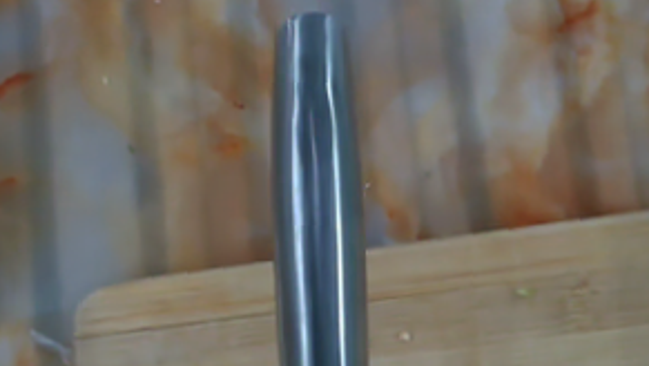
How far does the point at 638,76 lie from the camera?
1.239 ft

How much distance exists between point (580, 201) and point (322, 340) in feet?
0.773

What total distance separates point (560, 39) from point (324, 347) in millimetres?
260

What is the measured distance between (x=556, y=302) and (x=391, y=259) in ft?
0.191

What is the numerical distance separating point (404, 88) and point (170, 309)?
4.73 inches

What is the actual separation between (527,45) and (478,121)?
0.116 feet

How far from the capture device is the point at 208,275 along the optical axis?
0.349 metres

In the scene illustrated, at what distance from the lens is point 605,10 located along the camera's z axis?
0.385 metres

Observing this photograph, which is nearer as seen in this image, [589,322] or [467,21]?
[589,322]

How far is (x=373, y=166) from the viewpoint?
374 mm

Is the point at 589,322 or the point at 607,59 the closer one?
the point at 589,322

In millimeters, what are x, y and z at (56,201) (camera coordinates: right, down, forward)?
(-99, 7, 376)

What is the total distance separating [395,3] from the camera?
38.9cm

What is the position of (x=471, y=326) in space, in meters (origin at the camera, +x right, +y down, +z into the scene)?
(0.050, 0.049, 0.341)

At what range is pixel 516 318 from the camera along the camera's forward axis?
0.341 metres

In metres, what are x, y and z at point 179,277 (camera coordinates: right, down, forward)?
(-0.050, 0.033, 0.349)

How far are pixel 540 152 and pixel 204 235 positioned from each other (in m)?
0.128

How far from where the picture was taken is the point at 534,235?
0.348m

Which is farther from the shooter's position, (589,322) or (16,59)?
(16,59)

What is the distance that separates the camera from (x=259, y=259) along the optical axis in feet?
1.207

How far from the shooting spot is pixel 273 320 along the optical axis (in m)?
0.344
